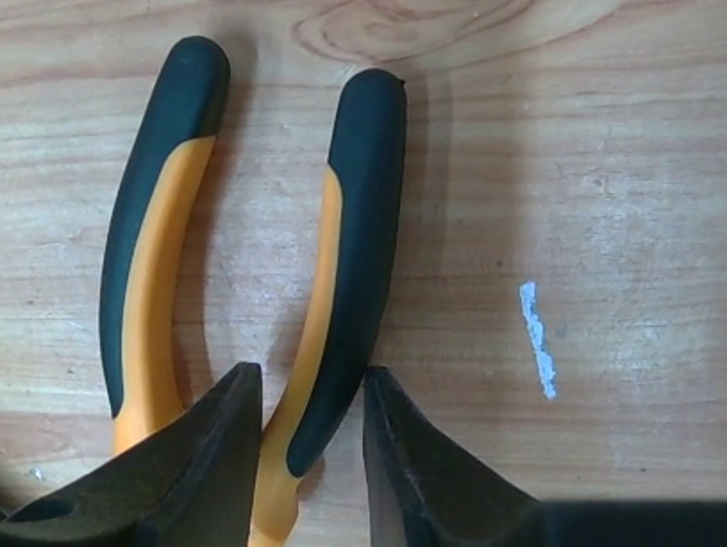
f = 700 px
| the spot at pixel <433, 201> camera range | 14.2 centimetres |
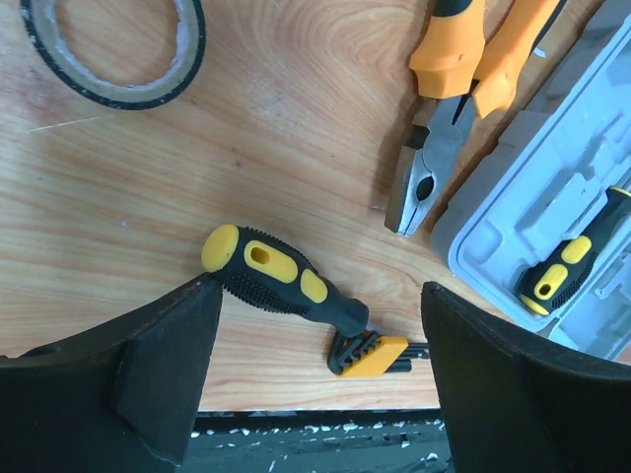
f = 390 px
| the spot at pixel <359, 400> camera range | 22.6 centimetres |
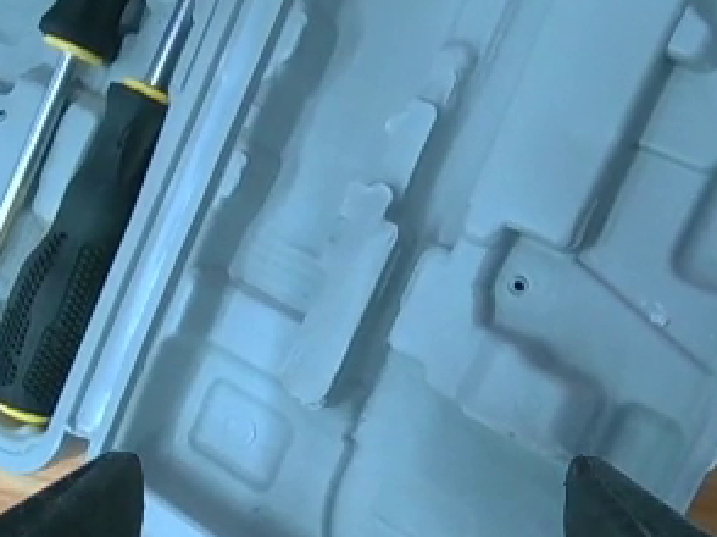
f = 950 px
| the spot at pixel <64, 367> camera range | 22.0 centimetres |
